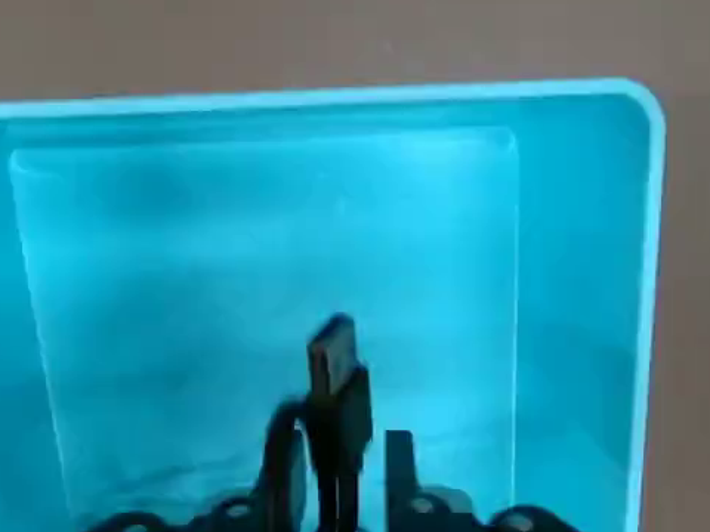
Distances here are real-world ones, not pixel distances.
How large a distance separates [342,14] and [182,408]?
0.19m

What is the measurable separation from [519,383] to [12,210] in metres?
0.24

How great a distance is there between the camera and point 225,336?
26.3 centimetres

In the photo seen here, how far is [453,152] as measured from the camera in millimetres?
245

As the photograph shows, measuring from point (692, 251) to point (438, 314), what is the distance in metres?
0.12

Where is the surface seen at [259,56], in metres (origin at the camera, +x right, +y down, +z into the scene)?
(-0.039, -0.087, 0.237)

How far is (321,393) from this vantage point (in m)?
0.15

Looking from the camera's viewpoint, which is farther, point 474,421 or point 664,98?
point 474,421

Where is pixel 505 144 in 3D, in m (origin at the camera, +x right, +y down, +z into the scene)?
(0.065, -0.053, 0.244)

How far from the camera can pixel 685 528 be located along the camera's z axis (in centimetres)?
29.0

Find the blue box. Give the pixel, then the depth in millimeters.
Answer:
[275,238], 253 millimeters

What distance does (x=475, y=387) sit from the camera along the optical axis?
0.886ft

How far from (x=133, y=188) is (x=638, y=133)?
0.20 metres

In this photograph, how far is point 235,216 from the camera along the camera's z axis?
0.823ft

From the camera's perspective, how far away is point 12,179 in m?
0.25

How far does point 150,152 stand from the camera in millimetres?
244

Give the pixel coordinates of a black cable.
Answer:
(336, 447)

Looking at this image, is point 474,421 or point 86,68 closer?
point 86,68

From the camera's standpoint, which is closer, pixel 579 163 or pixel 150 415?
pixel 579 163
